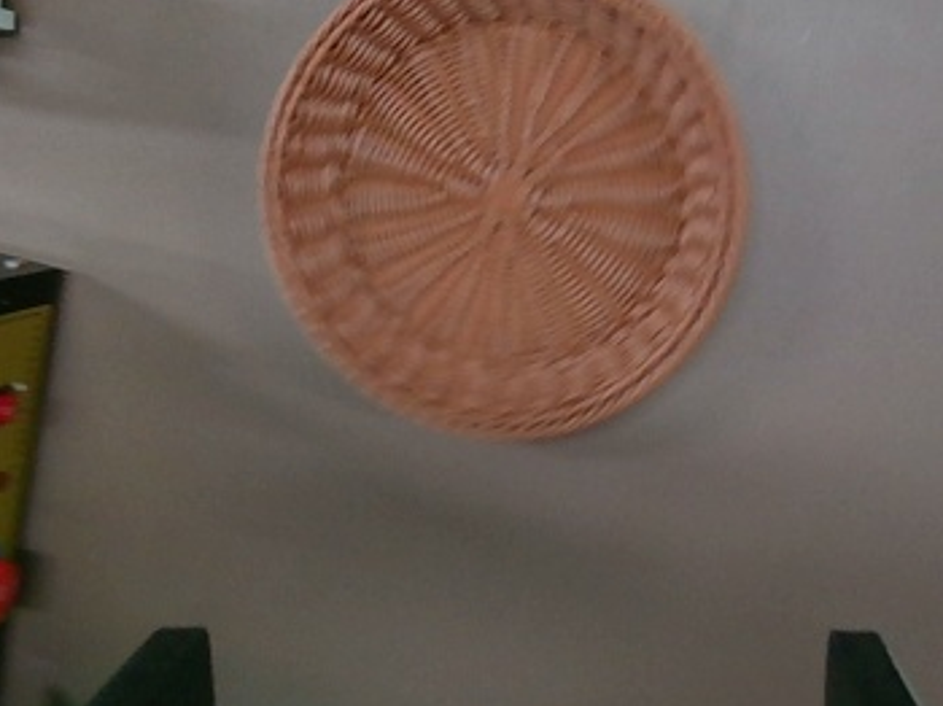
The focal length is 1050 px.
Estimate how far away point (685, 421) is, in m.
0.695
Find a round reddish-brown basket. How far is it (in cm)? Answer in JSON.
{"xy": [505, 179], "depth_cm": 66.6}
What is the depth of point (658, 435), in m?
0.697
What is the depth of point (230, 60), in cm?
67.8
